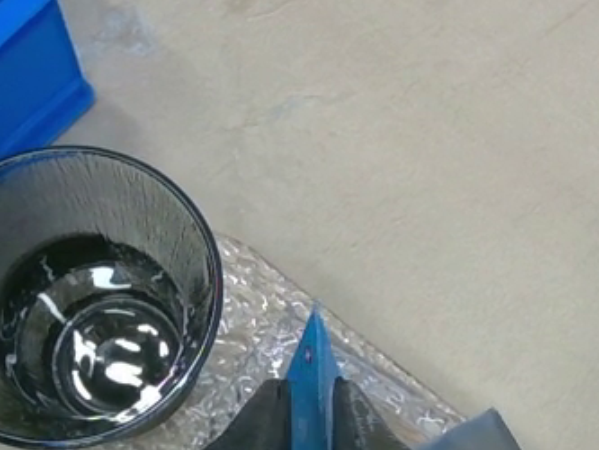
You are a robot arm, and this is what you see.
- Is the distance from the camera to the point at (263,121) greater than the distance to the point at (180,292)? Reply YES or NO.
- YES
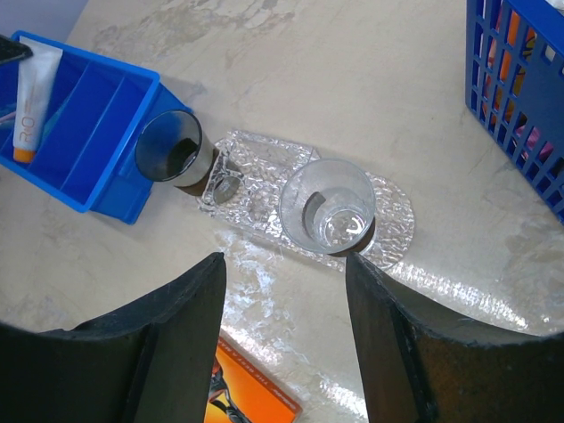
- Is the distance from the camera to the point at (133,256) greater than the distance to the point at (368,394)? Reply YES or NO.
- YES
